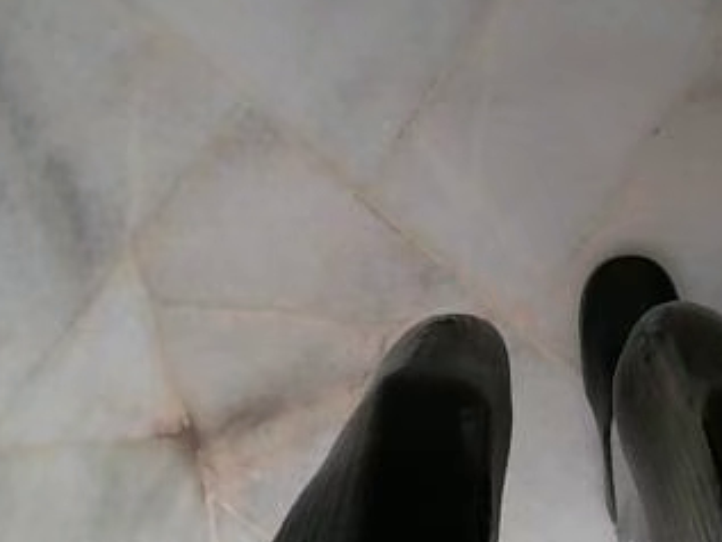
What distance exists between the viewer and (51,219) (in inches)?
28.90

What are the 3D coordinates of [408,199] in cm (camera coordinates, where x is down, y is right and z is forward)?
(-5.1, 3.5, 66.8)

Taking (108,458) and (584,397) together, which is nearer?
(584,397)

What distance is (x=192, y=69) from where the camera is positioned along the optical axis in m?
0.71

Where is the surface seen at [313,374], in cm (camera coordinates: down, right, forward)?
(7.6, -3.3, 68.7)

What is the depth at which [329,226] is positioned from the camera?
0.68 meters

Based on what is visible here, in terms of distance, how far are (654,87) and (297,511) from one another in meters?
0.60

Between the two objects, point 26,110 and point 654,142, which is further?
point 26,110

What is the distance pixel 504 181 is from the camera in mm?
651

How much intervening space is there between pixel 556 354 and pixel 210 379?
0.26m

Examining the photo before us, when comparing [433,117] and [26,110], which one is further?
[26,110]

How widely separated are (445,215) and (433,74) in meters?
0.10

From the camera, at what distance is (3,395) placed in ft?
2.44

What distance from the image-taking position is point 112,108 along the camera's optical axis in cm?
72.3

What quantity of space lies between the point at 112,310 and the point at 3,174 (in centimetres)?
13.4

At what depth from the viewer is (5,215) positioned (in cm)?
74.3

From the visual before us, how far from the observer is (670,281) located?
0.62 m

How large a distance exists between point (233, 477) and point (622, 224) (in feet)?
1.11

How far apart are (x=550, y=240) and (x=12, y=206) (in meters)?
0.40

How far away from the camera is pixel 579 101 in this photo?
639mm

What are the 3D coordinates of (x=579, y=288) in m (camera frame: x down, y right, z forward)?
(0.012, 0.154, 0.640)
